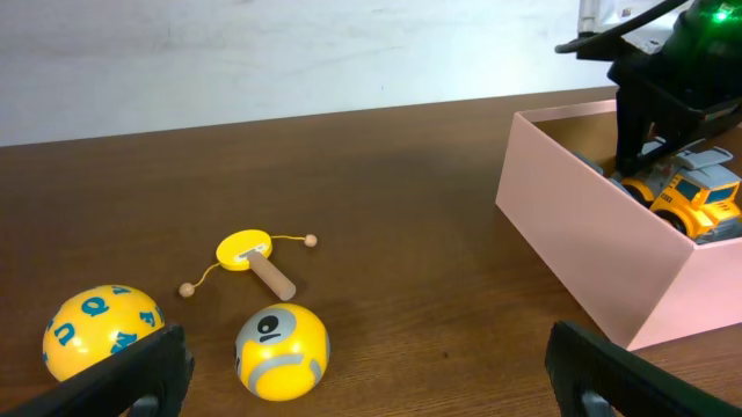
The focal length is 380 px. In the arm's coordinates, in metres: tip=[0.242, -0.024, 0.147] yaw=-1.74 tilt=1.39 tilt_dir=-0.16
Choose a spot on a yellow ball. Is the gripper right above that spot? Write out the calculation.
Yellow ball: at (109, 316)
Where the gripper would land: below the picture
Gap right in the picture ≈ -0.160 m
Gap up in the picture ≈ 0.083 m
Picture right, in the arm's axes = (cos(yaw), sin(yaw)) = (cos(-1.74), sin(-1.74)) = (-0.168, -0.986)
Picture up, in the arm's axes = (-sin(yaw), cos(yaw)) = (0.986, -0.168)
Move = gap right × picture right + gap up × picture up = -0.160 × (-0.168, -0.986) + 0.083 × (0.986, -0.168) = (0.109, 0.144) m
Target = tip + move = (0.242, -0.024) + (0.109, 0.144) = (0.351, 0.120) m
Distance to move = √(0.109² + 0.144²) = 0.181 m
Lined up (within 0.02 m)? 0.181 ≥ 0.02, so no
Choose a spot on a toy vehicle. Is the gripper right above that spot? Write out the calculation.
Toy vehicle: at (686, 189)
Where the gripper would land: below the picture
Gap right in the picture ≈ 0.264 m
Gap up in the picture ≈ 0.211 m
Picture right, in the arm's axes = (cos(yaw), sin(yaw)) = (cos(-1.74), sin(-1.74)) = (-0.168, -0.986)
Picture up, in the arm's axes = (-sin(yaw), cos(yaw)) = (0.986, -0.168)
Move = gap right × picture right + gap up × picture up = 0.264 × (-0.168, -0.986) + 0.211 × (0.986, -0.168) = (0.164, -0.296) m
Target = tip + move = (0.242, -0.024) + (0.164, -0.296) = (0.406, -0.320) m
Distance to move = √(0.164² + (-0.296)²) = 0.338 m
Lined up (within 0.02 m)? 0.338 ≥ 0.02, so no
